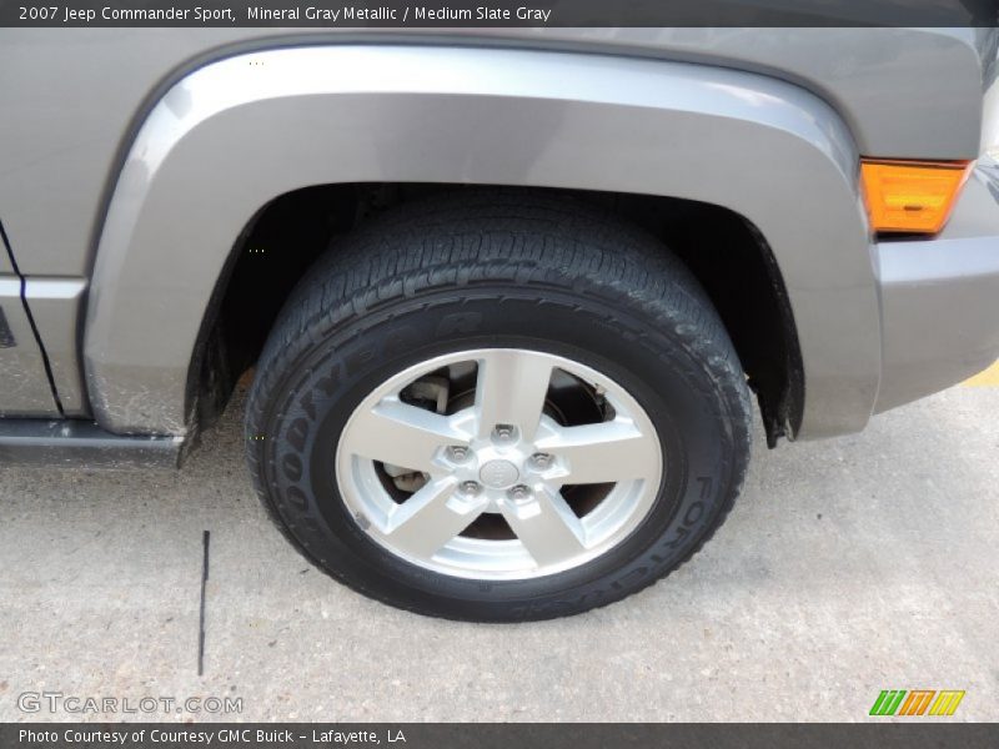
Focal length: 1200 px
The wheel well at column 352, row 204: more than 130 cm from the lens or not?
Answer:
Yep.
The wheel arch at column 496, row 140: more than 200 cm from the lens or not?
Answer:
Nope.
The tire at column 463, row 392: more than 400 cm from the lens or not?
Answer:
Nope.
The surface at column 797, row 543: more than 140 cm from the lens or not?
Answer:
Yep.
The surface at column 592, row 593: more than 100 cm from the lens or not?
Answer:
Yep.
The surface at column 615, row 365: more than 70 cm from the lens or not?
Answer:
Yep.
